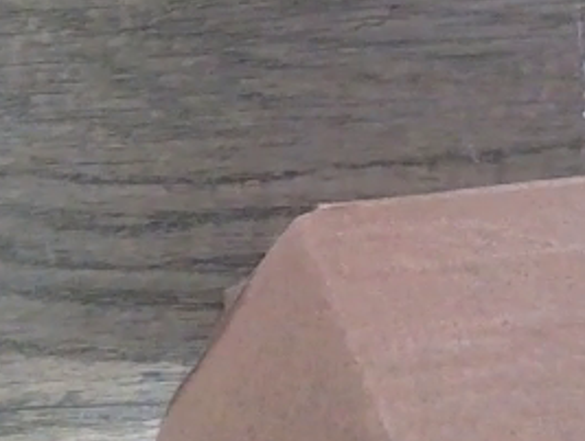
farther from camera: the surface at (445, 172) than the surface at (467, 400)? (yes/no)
Yes
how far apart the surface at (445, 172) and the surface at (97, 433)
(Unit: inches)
3.9
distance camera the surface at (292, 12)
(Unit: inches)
8.0
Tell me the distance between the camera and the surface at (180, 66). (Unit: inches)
7.8
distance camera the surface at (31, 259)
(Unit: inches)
7.5
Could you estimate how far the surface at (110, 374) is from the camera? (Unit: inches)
7.5
